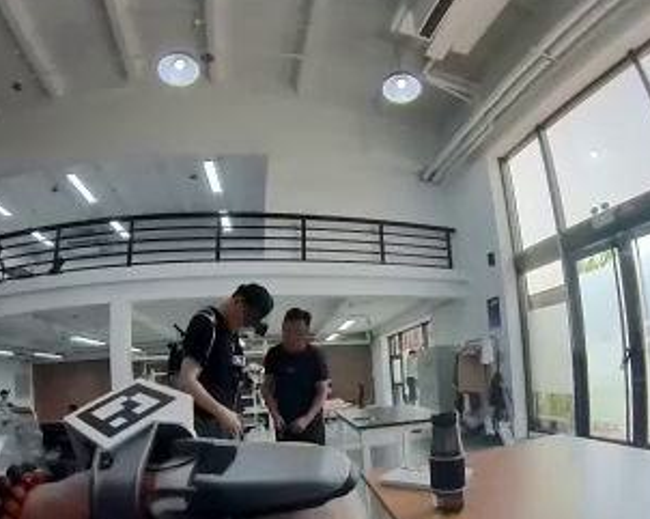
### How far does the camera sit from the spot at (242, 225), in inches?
201.2 in

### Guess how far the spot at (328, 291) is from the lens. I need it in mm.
4537 mm

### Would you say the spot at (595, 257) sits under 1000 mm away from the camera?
no

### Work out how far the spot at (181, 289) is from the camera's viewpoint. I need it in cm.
430.9 cm

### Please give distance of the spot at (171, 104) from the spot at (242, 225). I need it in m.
2.604 m

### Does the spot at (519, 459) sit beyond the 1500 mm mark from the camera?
no

